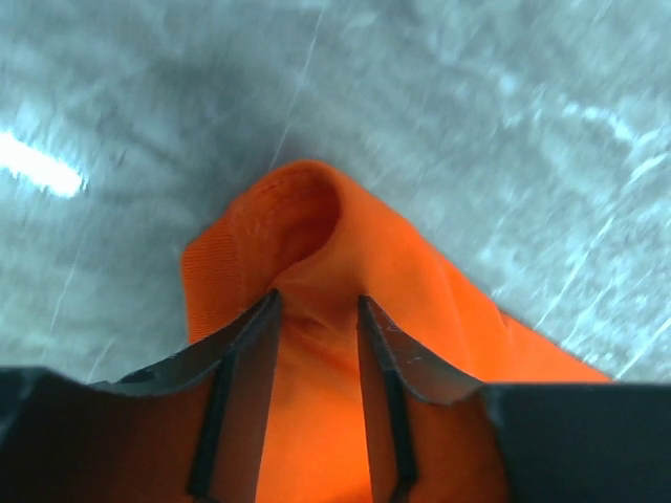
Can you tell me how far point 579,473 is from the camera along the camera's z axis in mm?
29

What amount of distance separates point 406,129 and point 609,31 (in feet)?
0.288

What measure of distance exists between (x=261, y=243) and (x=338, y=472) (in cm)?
13.7

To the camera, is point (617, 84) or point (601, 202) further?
point (601, 202)

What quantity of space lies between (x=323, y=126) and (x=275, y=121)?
0.051 ft

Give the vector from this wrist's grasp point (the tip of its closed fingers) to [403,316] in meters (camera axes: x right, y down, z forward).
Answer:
(0.034, 0.008, 0.017)

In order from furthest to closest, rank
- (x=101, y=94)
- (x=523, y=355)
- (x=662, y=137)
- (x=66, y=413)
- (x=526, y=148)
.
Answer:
(x=523, y=355) → (x=662, y=137) → (x=526, y=148) → (x=101, y=94) → (x=66, y=413)

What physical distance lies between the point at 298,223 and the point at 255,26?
0.199 ft

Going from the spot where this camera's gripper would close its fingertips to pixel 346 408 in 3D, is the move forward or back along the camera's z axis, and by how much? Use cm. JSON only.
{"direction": "forward", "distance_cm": 4.0}

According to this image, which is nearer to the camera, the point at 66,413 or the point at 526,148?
the point at 66,413

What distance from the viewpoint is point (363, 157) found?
14.0cm

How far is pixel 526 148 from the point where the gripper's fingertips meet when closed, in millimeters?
103

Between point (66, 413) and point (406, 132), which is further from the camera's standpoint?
point (406, 132)

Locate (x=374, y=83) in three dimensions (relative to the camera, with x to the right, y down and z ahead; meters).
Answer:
(0.013, -0.054, 0.130)

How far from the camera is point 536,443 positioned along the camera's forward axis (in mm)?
30

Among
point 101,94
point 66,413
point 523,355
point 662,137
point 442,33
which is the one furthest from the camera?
point 523,355

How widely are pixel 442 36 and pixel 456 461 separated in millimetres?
129

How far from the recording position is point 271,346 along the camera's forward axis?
0.129 metres

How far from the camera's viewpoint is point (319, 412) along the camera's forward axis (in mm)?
185

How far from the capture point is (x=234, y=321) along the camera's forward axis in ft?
0.371

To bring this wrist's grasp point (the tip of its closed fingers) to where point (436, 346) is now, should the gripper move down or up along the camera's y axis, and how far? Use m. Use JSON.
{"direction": "down", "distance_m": 0.023}

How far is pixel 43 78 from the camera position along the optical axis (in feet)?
0.328

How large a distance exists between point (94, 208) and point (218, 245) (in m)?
0.037

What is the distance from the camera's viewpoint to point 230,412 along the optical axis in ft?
0.268

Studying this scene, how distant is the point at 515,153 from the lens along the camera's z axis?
6.39 inches

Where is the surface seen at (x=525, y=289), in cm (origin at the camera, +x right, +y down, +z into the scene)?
(9.6, 1.8, 20.5)

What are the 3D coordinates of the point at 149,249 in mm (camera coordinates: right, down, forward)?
(-58, -1, 129)
